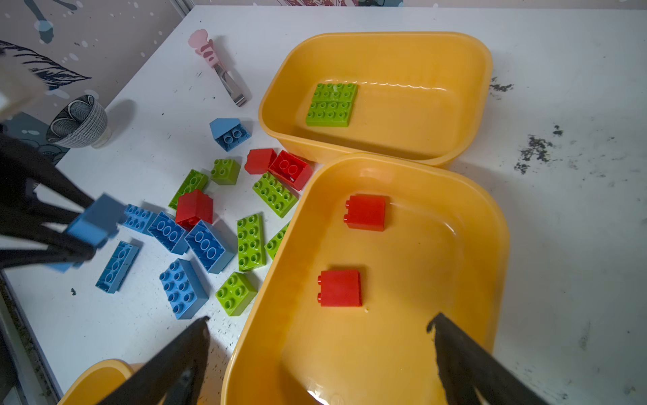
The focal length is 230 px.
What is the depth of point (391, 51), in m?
0.289
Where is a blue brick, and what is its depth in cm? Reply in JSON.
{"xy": [180, 281], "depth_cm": 28.0}
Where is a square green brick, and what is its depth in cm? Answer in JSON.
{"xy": [225, 170], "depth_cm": 32.7}
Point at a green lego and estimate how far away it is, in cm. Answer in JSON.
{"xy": [237, 293], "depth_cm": 25.2}
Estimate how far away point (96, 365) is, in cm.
21.5
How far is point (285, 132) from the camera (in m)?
0.330
